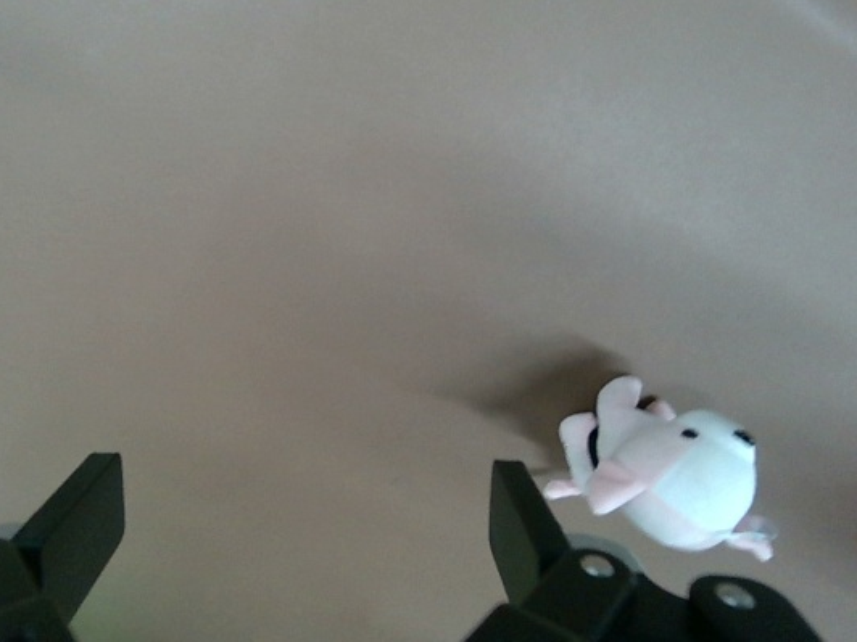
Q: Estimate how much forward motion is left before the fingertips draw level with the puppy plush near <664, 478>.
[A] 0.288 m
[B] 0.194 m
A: [A] 0.288 m
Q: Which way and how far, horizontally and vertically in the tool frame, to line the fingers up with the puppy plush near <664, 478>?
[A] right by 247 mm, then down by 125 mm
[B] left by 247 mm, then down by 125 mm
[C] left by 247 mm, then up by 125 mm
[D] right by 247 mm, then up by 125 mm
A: [A] right by 247 mm, then down by 125 mm
